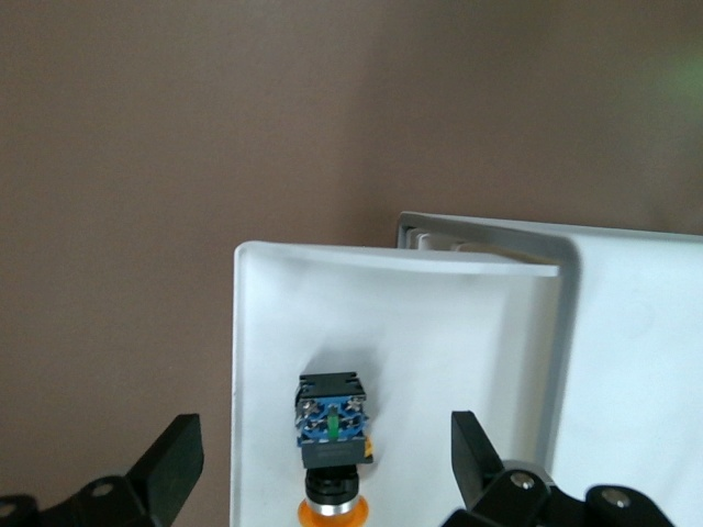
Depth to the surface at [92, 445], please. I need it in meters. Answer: About 0.430 m
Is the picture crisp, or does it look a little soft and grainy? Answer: A little soft and grainy
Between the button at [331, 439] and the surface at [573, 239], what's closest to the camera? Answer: The surface at [573, 239]
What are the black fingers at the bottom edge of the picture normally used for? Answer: Gripping and holding objects
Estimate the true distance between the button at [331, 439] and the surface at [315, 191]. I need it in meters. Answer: About 0.268 m
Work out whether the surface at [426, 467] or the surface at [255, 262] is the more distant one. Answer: The surface at [426, 467]
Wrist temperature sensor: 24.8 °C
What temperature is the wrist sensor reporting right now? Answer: The wrist sensor is reporting 24.8 °C.
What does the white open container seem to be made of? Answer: Plastic
